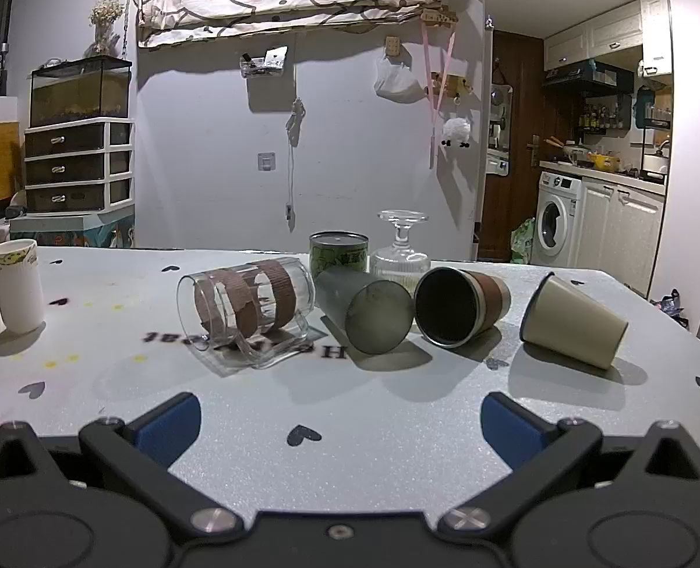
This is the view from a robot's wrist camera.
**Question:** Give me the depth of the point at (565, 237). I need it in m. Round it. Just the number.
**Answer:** 2.6

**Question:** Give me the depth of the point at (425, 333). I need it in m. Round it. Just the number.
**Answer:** 0.4

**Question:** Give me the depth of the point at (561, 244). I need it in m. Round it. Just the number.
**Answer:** 2.6

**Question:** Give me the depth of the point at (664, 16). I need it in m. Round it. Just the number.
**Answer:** 1.3

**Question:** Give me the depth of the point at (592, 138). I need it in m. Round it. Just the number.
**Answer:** 2.9

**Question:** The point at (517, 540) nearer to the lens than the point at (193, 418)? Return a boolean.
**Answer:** true

